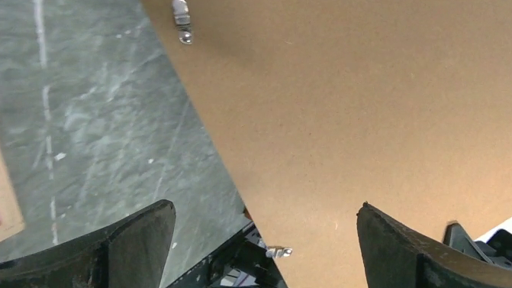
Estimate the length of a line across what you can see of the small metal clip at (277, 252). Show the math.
True size ≈ 2.1 cm
Edges: (266, 252), (291, 252)
Size in the image = 291 - 266 = 25 px
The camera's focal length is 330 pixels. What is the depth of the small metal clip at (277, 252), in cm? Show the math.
Distance from the camera = focal length × true size / size in the image = 330 × 2.1 / 25 = 27.7 cm
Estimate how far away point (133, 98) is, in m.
0.341
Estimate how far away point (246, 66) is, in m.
0.199
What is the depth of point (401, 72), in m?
0.240
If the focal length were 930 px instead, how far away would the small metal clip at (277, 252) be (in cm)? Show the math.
Distance from the camera = focal length × true size / size in the image = 930 × 2.1 / 25 = 78.1 cm
